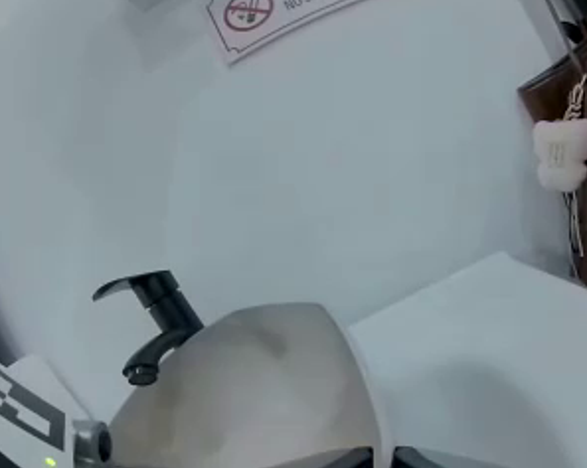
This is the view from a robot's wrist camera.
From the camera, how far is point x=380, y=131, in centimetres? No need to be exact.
35 cm.
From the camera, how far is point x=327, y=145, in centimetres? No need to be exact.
36 cm.
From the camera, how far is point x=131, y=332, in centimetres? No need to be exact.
44 cm.
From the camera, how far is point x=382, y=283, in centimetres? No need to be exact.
35 cm.
